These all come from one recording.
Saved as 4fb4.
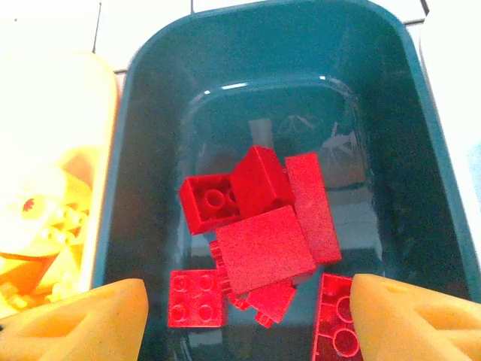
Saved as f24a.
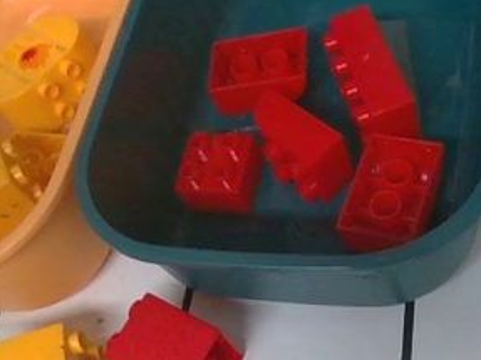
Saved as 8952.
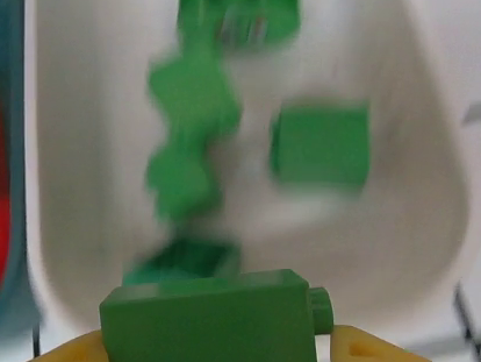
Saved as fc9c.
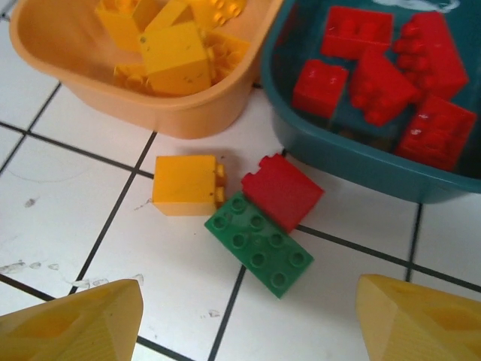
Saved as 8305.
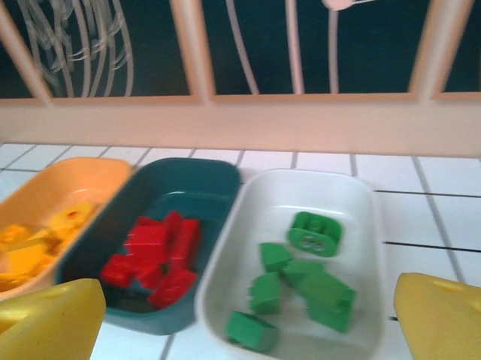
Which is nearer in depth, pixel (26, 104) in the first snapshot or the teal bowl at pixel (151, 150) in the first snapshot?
teal bowl at pixel (151, 150) in the first snapshot
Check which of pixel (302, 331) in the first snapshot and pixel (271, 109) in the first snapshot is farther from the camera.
pixel (271, 109) in the first snapshot
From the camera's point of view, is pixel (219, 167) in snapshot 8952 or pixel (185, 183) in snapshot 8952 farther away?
pixel (219, 167) in snapshot 8952
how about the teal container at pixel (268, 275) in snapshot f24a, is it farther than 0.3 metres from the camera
No.
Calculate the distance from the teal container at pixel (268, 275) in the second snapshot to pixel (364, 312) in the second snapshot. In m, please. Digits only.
0.056
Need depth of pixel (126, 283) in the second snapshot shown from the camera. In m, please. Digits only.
0.314
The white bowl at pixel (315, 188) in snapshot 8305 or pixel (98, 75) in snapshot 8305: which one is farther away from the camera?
pixel (98, 75) in snapshot 8305
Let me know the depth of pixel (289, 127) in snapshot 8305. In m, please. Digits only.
0.522
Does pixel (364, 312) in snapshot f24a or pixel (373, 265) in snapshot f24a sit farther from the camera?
pixel (364, 312) in snapshot f24a
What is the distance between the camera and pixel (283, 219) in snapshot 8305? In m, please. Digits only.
0.416
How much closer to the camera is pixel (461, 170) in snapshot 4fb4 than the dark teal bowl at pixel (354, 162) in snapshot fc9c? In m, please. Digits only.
0.034
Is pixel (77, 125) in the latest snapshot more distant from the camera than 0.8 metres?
No.
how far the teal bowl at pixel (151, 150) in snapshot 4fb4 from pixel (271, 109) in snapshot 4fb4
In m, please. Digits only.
0.096
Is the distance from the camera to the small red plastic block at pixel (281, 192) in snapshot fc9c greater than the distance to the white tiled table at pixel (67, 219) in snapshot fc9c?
No.
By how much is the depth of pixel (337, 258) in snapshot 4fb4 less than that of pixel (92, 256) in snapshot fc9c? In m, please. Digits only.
0.044
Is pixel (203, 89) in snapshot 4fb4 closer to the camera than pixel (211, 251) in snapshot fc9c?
No.
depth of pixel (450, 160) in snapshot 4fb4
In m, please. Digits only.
0.132
